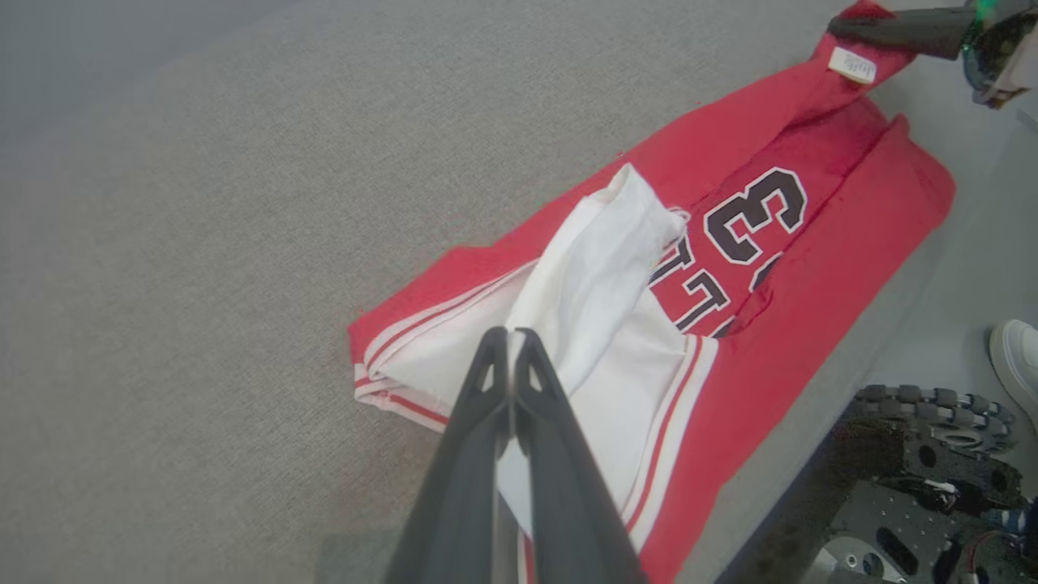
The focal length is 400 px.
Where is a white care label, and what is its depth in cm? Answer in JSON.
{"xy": [852, 66], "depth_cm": 25.1}
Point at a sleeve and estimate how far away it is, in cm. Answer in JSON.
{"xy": [888, 205], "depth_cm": 26.0}
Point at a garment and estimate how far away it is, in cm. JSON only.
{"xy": [805, 189], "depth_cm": 25.7}
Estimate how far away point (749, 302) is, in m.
0.23
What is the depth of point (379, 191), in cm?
22.7
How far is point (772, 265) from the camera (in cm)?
24.0
